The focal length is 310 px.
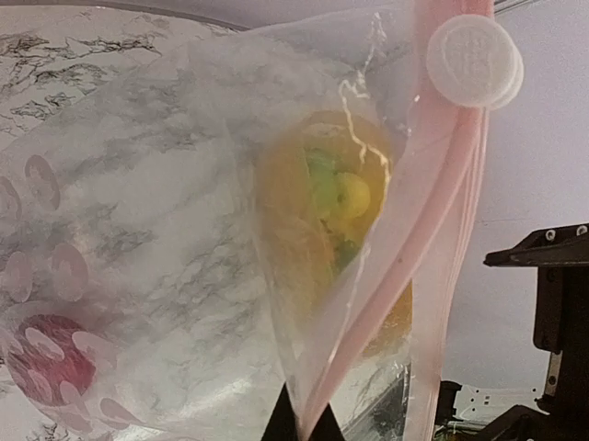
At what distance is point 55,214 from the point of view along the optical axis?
23.9 centimetres

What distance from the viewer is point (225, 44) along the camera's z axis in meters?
0.417

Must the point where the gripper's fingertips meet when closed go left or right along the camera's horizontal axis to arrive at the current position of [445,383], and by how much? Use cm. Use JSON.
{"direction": "right", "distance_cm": 27.1}

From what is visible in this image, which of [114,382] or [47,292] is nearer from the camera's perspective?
[47,292]

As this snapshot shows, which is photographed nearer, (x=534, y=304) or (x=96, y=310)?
(x=96, y=310)

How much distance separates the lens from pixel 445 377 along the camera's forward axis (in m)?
0.705

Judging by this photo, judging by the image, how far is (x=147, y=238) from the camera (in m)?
0.305

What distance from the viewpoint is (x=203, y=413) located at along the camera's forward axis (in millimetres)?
305

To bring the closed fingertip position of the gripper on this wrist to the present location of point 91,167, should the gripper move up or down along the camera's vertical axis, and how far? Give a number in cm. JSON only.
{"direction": "up", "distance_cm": 11.5}

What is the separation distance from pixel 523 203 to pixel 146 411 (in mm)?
728

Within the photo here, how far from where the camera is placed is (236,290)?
371 millimetres

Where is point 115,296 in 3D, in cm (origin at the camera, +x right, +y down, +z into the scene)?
(-18.6, 7.0, 27.0)

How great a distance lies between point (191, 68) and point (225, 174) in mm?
160

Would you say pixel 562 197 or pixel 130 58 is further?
pixel 562 197

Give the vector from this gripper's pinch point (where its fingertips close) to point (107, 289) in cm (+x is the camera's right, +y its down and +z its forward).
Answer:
(-19.4, 1.0, 17.3)

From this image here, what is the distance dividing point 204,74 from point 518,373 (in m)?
0.891

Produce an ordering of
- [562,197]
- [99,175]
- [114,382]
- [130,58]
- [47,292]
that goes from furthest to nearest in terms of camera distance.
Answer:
[562,197] > [130,58] > [99,175] > [114,382] > [47,292]

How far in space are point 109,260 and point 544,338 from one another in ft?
1.205

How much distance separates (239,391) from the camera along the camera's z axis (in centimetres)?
34.3

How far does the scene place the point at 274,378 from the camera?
382 millimetres

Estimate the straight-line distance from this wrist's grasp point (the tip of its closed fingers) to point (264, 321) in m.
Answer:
0.310

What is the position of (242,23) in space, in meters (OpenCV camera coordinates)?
(-0.100, -0.354, 0.455)

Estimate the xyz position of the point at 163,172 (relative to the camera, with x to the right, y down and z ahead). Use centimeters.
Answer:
(-15.7, -6.3, 33.0)

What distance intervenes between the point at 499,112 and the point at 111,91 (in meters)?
0.692

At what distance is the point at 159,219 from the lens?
1.044 ft

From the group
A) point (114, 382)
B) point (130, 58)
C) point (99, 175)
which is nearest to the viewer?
point (114, 382)

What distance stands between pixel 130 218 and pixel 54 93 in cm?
17.1
